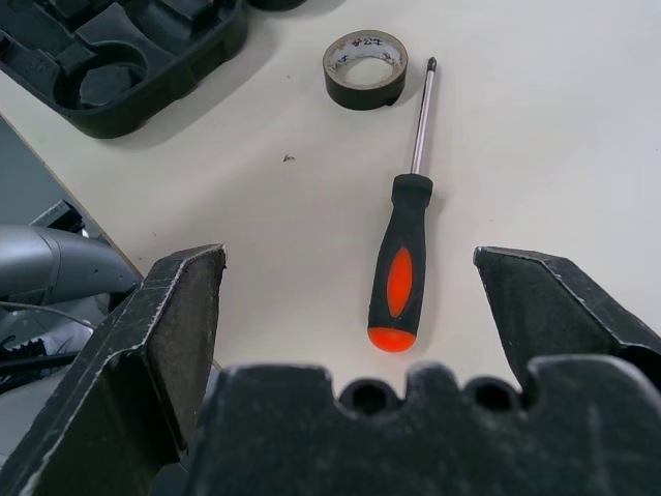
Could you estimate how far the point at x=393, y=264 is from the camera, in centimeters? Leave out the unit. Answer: 19.5
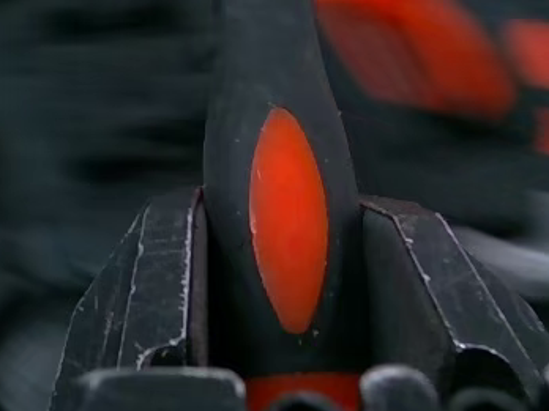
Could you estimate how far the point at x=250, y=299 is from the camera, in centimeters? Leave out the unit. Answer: 8.4
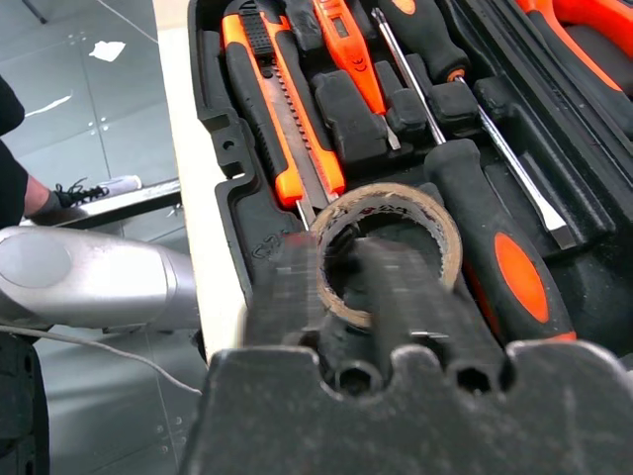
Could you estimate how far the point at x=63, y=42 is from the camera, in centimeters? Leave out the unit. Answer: 141.5
